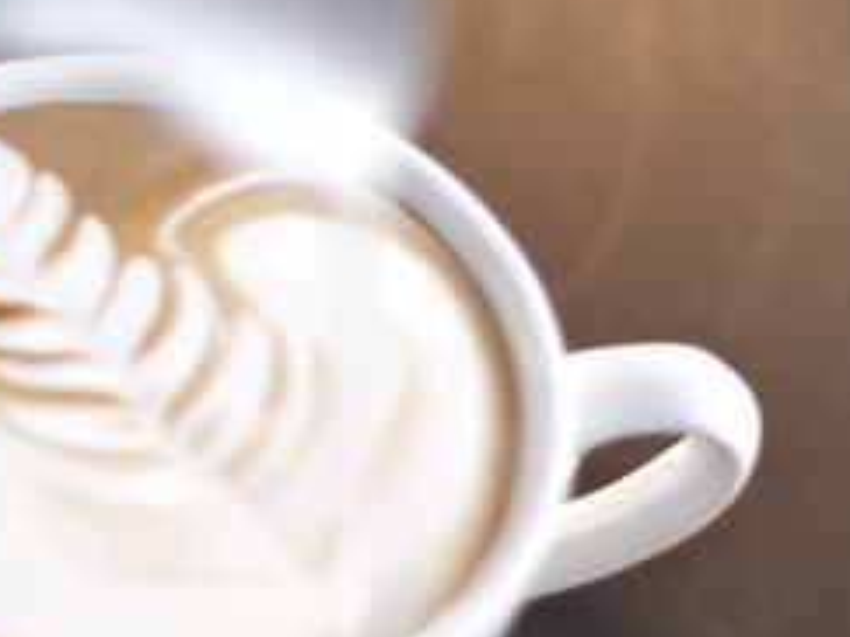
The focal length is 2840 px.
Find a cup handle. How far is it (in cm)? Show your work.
Pixel: (662, 477)
Endpoints: (561, 589), (704, 351)
Apparent size = sqrt((704 - 561)^2 + (589 - 351)^2) = 278 px
Actual size ≈ 3.0 cm
Depth = focal length * actual size / apparent size = 2840 * 3.0 / 278 = 30.6 cm
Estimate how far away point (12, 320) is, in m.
0.317
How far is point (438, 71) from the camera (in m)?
0.418
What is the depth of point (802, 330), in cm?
38.9
